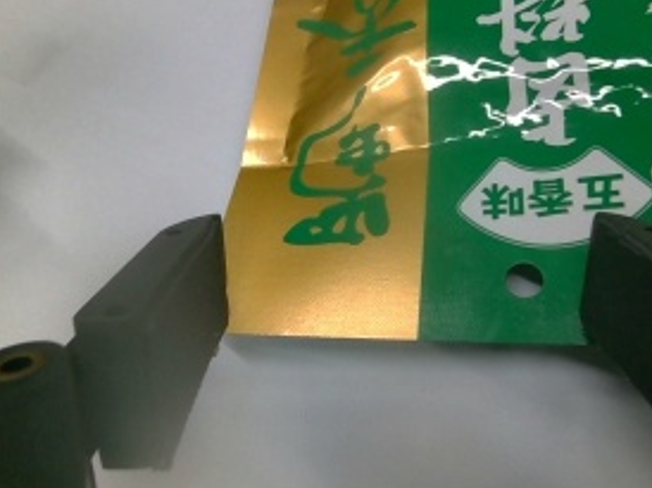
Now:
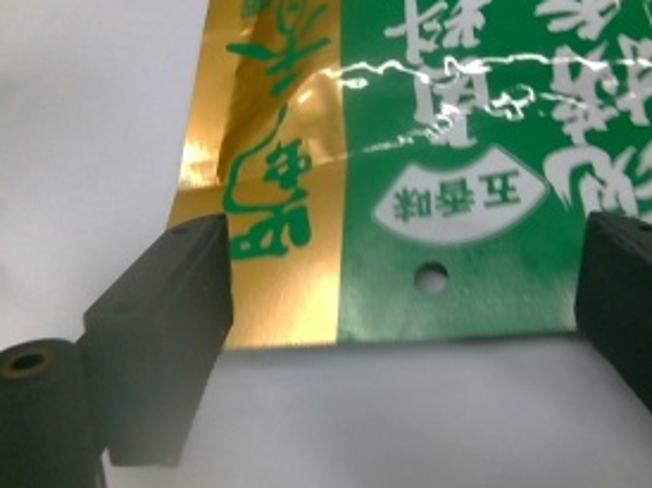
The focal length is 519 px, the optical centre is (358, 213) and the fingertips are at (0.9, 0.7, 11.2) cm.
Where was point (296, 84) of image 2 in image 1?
[375, 67]
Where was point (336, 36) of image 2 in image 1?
[422, 20]
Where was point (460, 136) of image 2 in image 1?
[556, 134]
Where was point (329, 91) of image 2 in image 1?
[413, 77]
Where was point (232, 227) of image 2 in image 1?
[302, 210]
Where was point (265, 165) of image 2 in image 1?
[338, 148]
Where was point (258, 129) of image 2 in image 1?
[331, 111]
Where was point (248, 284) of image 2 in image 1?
[317, 271]
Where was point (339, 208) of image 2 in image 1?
[420, 199]
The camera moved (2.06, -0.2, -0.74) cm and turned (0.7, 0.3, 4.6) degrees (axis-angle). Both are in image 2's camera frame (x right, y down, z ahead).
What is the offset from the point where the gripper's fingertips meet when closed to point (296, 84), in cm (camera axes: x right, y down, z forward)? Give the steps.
Match in image 1: (375, 67)
Lens distortion: small
Without the rotation = (375, 67) rotated by (-0.7, -0.3, -4.6) degrees = (361, 73)
Parallax in x = 361 - 296 = 65 px
Pixels from centre = 361 - 358 = 3 px
Depth = (focal length * move right - pixels from centre * move ahead) / parallax = (519 * 2.06 - 3 * (-0.74)) / 65 = (1069.14 - (-2.22)) / 65 = 1071.36 / 65 = 16.5 cm
Right of the camera = (x - centre x) * depth / focal length = (296 - 358) * 16.5 / 519 = -2.0 cm
Down from the camera = (y - centre y) * depth / focal length = (84 - 213) * 16.5 / 519 = -4.1 cm
Offset = (right, down, depth) - fingertips = (-2.0, -4.1, 16.5) - (0.9, 0.7, 11.2) = (-2.9, -4.8, 5.3) cm
If I closed now, would that point be between the fingertips? no
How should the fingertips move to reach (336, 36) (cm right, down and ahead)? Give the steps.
Match in image 1: (422, 20)
Lens distortion: small
Without the rotation = (422, 20) rotated by (-0.7, -0.3, -4.6) degrees = (404, 23)
Parallax in x = 404 - 336 = 68 px
Pixels from centre = 404 - 358 = 46 px
Depth = (focal length * move right - pixels from centre * move ahead) / parallax = (519 * 2.06 - 46 * (-0.74)) / 68 = (1069.14 - (-34.04)) / 68 = 1103.18 / 68 = 16.2 cm
Right of the camera = (x - centre x) * depth / focal length = (336 - 358) * 16.2 / 519 = -0.7 cm
Down from the camera = (y - centre y) * depth / focal length = (36 - 213) * 16.2 / 519 = -5.5 cm
Offset = (right, down, depth) - fingertips = (-0.7, -5.5, 16.2) - (0.9, 0.7, 11.2) = (-1.6, -6.2, 5.0) cm
If I closed now, would that point be between the fingertips? no
